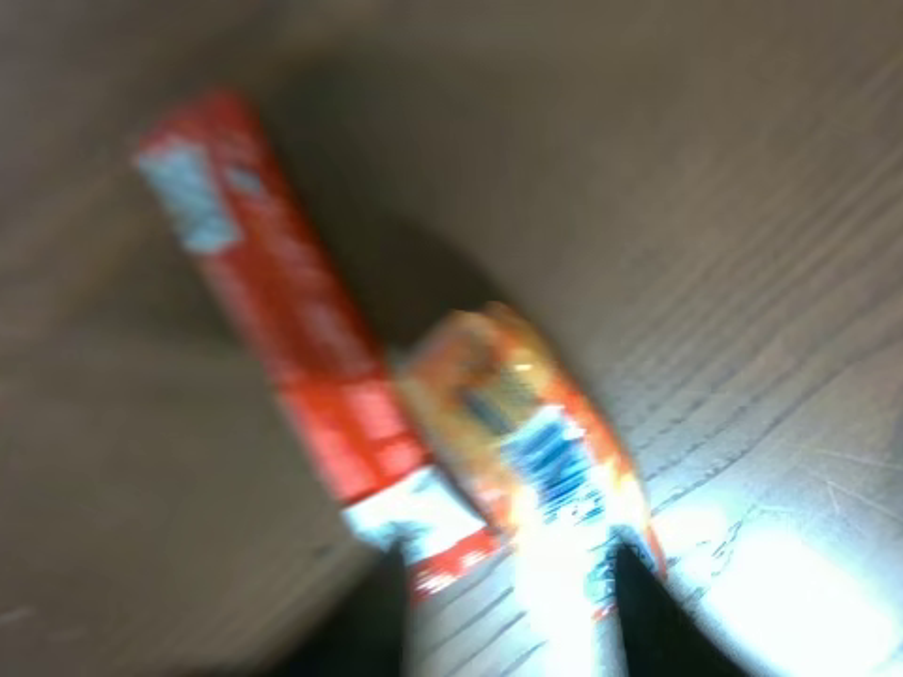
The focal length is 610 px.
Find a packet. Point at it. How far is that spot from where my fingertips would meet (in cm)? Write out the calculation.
Where the fingertips would meet: at (499, 555), depth ≈ 9.5 cm
Packet: at (205, 162), depth ≈ 17.1 cm
Forward = object depth − fingertip depth = 17.1 − 9.5 = 7.6 cm
Right of the fingertips ≈ -8.3 cm
Down from the fingertips ≈ -8.3 cm
Straight-line distance = √(forward² + right² + down²) = √(7.6² + (-8.3)² + (-8.3)²) = 14.0 cm
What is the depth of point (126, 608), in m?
0.188
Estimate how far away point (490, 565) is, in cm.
18.5
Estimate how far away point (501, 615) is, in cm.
18.5
